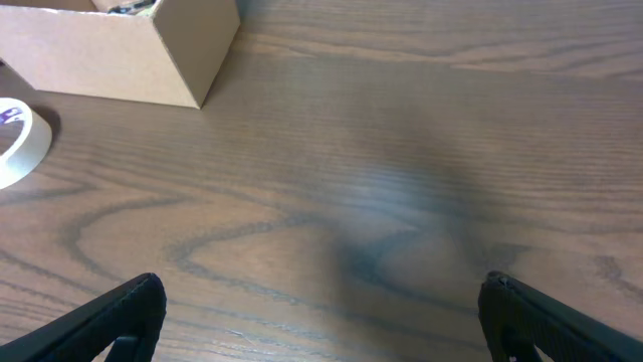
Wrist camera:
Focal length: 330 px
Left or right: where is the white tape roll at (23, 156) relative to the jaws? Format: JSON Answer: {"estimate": "left"}
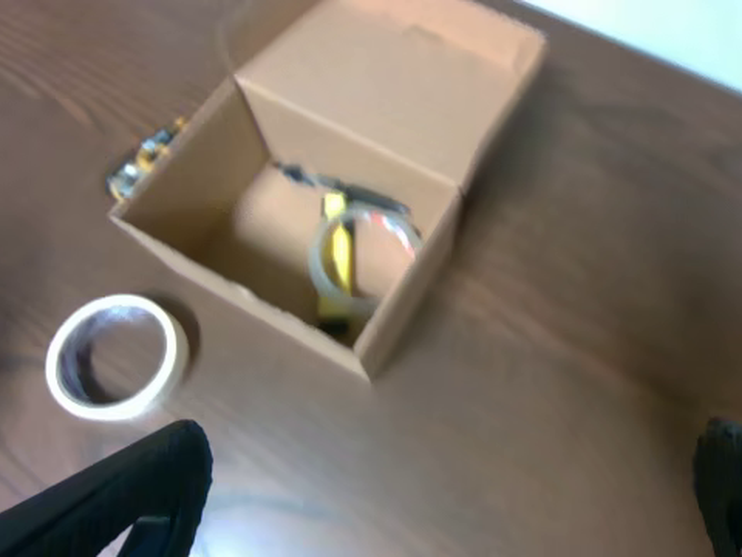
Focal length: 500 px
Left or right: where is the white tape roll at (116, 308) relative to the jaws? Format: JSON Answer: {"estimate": "left"}
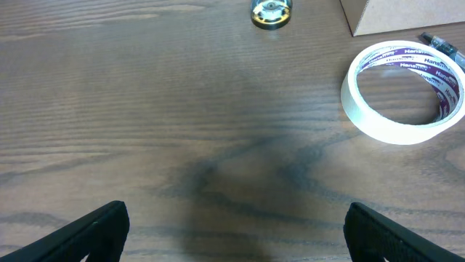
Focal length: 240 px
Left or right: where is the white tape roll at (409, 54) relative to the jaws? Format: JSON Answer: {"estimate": "right"}
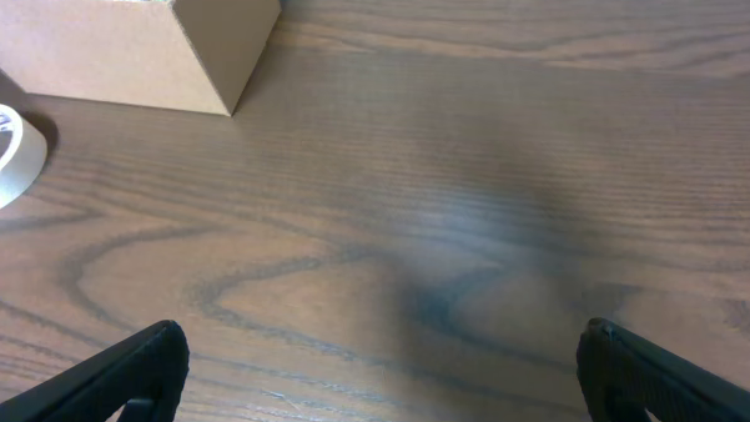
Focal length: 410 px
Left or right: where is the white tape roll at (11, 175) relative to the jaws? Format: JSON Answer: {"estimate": "left"}
